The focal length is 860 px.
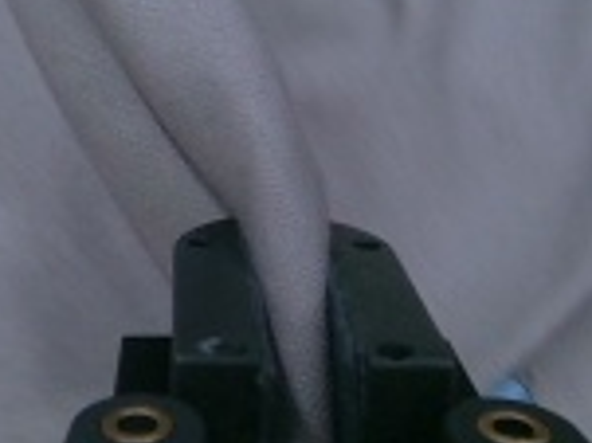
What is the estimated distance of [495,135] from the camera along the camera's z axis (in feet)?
0.672

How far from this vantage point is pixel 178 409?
6.8 cm

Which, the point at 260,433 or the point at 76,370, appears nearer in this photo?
the point at 260,433

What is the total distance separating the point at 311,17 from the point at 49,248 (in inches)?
3.63

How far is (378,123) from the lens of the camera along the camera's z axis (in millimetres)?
202

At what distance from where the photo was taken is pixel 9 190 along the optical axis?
0.564 ft

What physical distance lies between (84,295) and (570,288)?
0.333 feet

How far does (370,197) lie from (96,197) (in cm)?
6.0

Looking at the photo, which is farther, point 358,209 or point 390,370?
point 358,209

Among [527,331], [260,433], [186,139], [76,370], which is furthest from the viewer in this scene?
[527,331]

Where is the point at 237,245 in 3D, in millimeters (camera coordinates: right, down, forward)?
(-7, 3, 94)

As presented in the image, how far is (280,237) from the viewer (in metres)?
0.093

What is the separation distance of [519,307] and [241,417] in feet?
0.397

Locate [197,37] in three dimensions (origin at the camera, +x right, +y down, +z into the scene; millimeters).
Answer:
(-12, -22, 100)

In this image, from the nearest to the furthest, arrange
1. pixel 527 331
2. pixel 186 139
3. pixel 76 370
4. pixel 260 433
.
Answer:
pixel 260 433, pixel 186 139, pixel 76 370, pixel 527 331

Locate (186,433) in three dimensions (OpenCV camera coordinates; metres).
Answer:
(-0.009, 0.017, 0.066)

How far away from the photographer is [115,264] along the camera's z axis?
0.559 feet

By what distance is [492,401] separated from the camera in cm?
7.4

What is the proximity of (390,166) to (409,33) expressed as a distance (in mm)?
41

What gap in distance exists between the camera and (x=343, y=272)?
90mm

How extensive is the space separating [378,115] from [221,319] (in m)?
0.131

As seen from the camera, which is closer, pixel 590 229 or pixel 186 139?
pixel 186 139

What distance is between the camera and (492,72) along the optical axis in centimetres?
21.4
